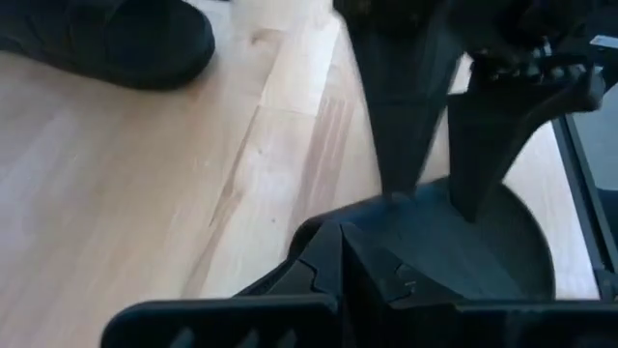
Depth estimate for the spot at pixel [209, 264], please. ~0.18 metres.
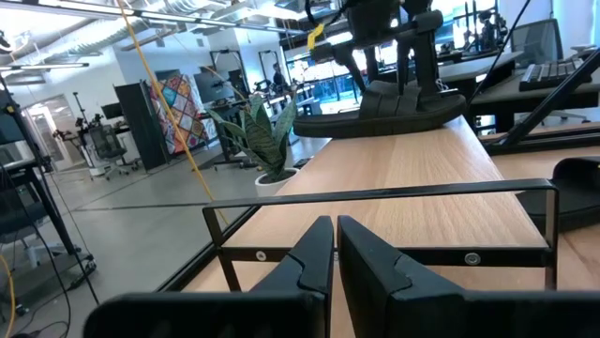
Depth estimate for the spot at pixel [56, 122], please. ~4.49 metres.
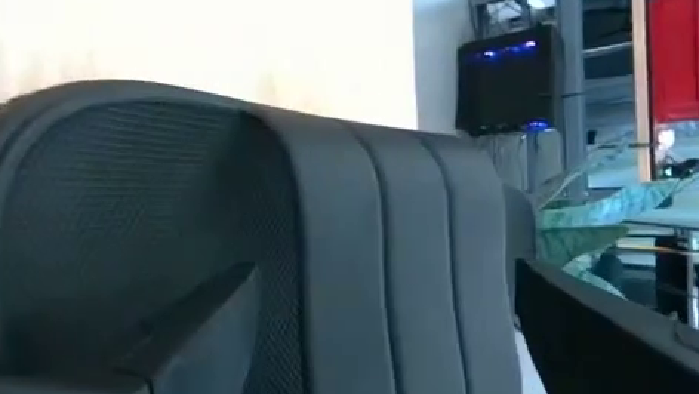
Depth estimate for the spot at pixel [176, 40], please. ~0.30 metres.
